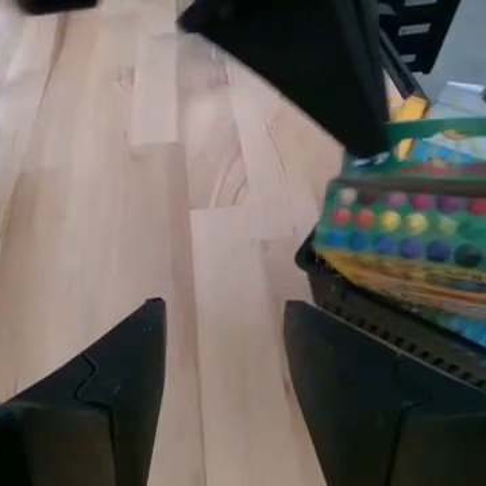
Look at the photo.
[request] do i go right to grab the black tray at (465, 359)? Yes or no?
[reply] Yes
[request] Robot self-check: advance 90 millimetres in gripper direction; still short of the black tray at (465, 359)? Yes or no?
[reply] No
